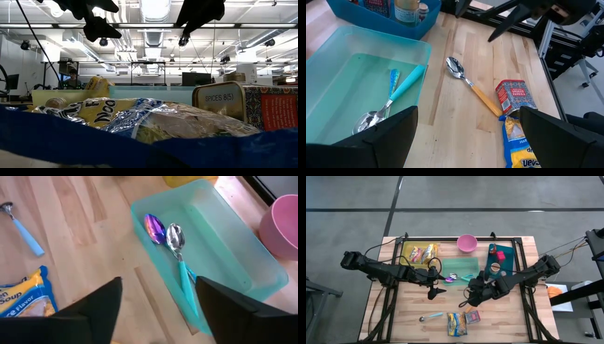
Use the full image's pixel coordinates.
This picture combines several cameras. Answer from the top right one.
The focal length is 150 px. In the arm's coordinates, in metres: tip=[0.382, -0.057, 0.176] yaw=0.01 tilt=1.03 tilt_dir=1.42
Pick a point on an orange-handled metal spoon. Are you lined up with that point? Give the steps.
Orange-handled metal spoon: pixel (474, 89)
Going straight down, the gripper lands at: (434, 163)
Offset right in the image ≈ 0.080 m
Offset up in the image ≈ 0.164 m
Image right, in the arm's axes = (cos(yaw), sin(yaw)) = (cos(0.01), sin(0.01)) = (1.000, 0.010)
Image up, in the arm's axes = (-sin(yaw), cos(yaw)) = (-0.010, 1.000)
Move = offset right × image right + offset up × image up = 0.080 × (1.000, 0.010) + 0.164 × (-0.010, 1.000) = (0.078, 0.165) m
Target = tip + move = (0.382, -0.057) + (0.078, 0.165) = (0.460, 0.108) m
Distance to move = √(0.078² + 0.165²) = 0.183 m
Lined up (within 0.02 m)? 0.183 ≥ 0.02, so no
